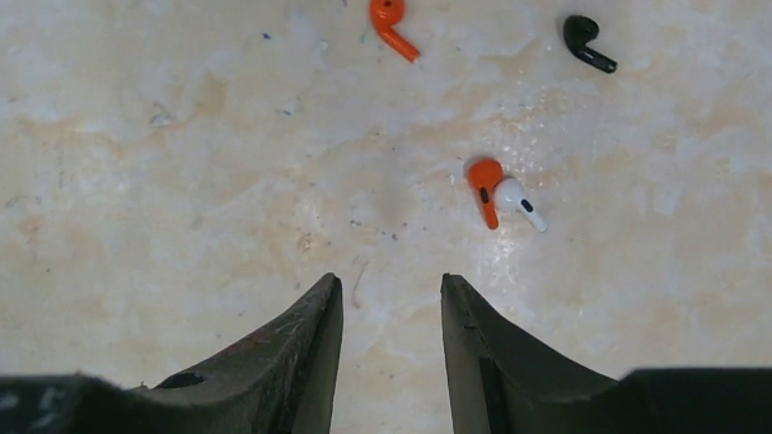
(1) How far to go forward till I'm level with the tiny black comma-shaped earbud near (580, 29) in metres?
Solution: 0.117 metres.
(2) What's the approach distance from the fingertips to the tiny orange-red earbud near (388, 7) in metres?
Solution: 0.122 metres.
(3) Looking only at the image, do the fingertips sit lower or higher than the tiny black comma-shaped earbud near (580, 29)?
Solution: Lower.
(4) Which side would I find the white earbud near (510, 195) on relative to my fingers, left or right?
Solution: Right.
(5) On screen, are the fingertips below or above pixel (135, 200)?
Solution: Below.
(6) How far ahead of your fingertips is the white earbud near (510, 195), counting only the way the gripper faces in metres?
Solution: 0.077 metres.
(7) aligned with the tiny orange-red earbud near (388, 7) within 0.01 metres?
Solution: Nope.
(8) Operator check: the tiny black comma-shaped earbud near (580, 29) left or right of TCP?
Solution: Right.
